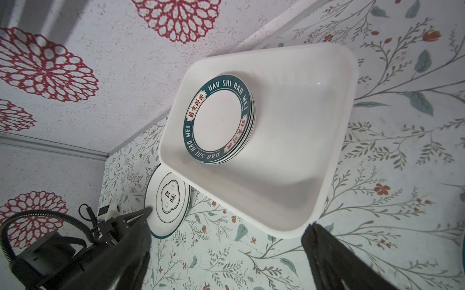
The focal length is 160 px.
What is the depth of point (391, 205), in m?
0.20
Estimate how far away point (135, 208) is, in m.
0.51
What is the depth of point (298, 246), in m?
0.24
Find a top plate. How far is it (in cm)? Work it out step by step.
Pixel: (217, 120)
Edge pixels: (201, 161), (233, 76)
Apparent span = √((233 - 201)² + (161 - 76)²) = 91 px
Real span ≈ 17.8 cm
Distance from the camera = focal length · real span / apparent span = 160 · 17.8 / 91 = 31.3 cm
